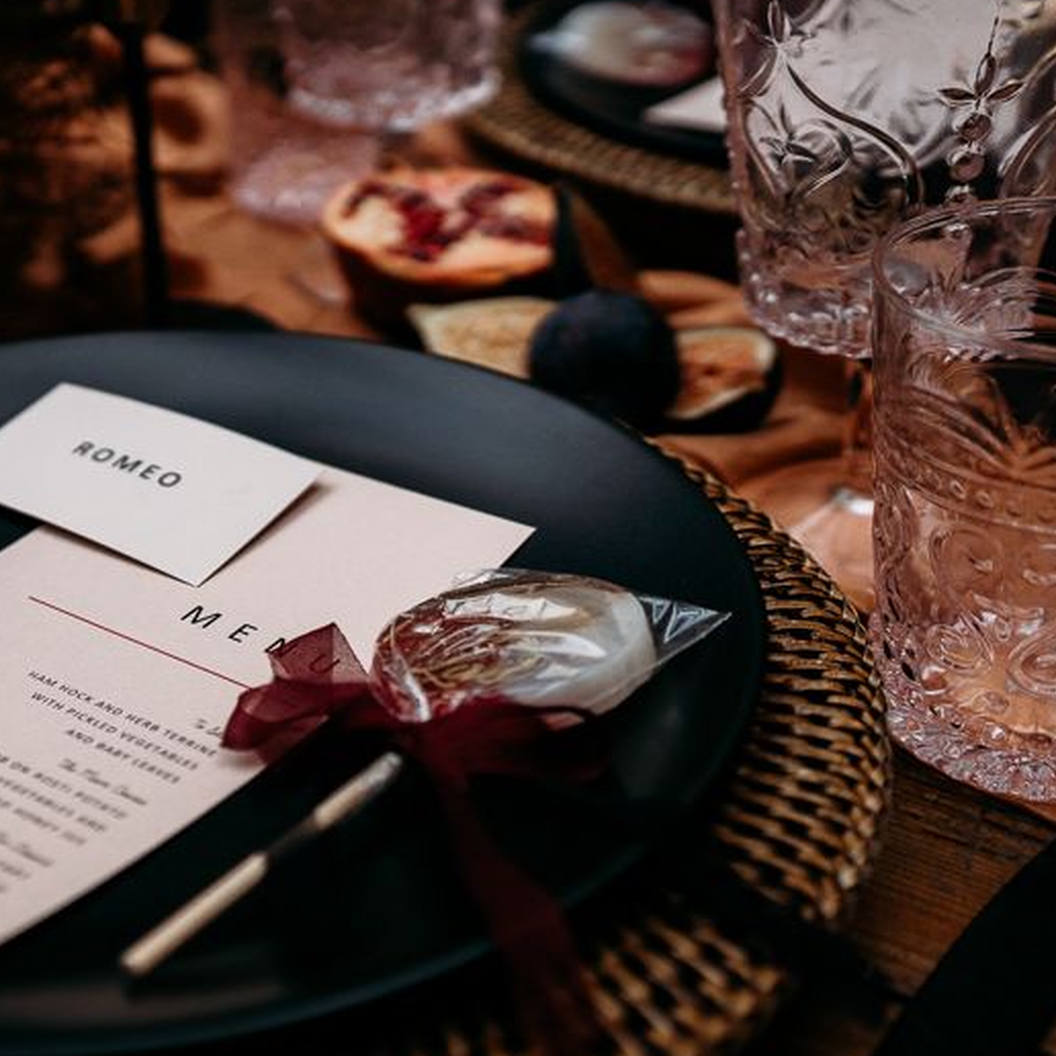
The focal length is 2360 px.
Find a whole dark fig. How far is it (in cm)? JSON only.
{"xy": [608, 357], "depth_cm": 66.8}
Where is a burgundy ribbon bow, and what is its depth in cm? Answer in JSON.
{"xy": [451, 772], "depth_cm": 47.6}
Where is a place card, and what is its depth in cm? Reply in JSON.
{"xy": [134, 479], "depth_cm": 57.8}
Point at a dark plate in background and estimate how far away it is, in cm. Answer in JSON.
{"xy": [700, 146], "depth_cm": 75.0}
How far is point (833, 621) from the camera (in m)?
0.529
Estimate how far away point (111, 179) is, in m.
0.776
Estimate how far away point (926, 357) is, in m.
0.499
